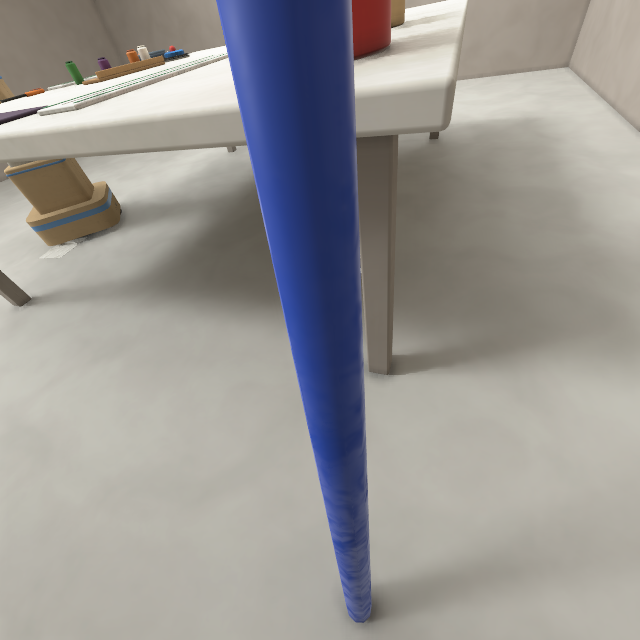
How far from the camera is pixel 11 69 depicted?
3695 mm

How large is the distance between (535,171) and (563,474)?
1.80 meters

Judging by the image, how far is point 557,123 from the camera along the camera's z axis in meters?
2.27

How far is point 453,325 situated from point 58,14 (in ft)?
21.25

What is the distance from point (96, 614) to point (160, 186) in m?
2.87

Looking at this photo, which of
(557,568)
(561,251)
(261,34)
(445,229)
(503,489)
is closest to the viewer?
(261,34)

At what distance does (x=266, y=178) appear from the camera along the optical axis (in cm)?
13.5

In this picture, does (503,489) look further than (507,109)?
No

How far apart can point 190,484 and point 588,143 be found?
2873mm

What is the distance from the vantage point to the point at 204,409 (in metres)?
1.00

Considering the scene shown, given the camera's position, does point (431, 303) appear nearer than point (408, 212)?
Yes

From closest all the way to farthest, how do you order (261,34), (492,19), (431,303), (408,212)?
(261,34), (431,303), (408,212), (492,19)

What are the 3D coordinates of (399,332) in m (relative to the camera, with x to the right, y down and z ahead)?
(0.291, 0.046, 1.101)

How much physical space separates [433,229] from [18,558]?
1.89 m

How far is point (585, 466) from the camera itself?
72.5cm

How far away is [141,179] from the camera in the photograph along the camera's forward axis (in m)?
2.91

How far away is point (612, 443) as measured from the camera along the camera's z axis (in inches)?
29.54

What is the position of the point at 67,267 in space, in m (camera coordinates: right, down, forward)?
(-1.565, -0.325, 1.863)

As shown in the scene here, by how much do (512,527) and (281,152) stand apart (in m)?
0.88

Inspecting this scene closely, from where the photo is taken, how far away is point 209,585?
0.68 meters

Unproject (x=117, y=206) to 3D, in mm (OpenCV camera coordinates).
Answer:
(-1564, -876, 2322)

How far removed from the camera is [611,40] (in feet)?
8.16

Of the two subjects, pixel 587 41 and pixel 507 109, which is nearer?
pixel 507 109
